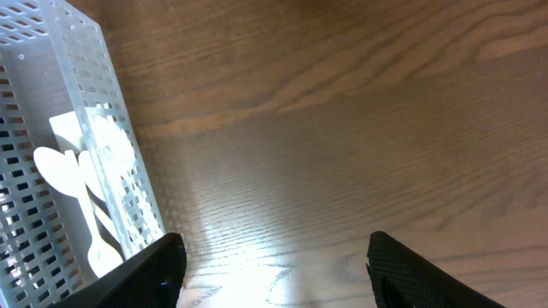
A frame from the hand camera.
Prompt: What is the depth gap between the gripper fingertips and the white spoon at (57, 165), along the approach direction only (centimeters)?
Response: 18.6 cm

Prompt: Estimate the left/right move needed to align the gripper with the white spoon at (57, 165). I need it in centimeters.
Response: left 22.8 cm

